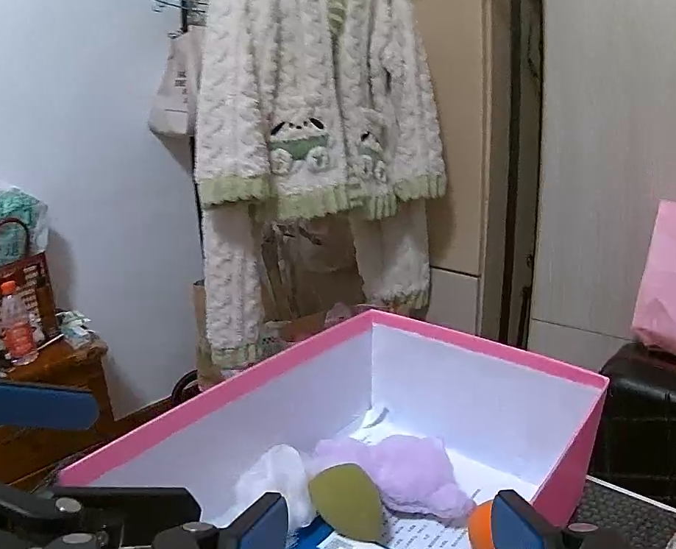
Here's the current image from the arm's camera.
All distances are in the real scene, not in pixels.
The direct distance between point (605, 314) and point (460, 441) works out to seven hundred fifty millimetres.
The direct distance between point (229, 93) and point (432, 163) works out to four hundred seventy-one millimetres.
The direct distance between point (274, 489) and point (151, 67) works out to one thousand four hundred nine millimetres.
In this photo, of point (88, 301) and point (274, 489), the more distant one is point (88, 301).
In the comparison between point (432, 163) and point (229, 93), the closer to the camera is point (229, 93).
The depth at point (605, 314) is one thousand twenty-four millimetres.
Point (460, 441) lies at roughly four hundred twenty-three millimetres from the camera.
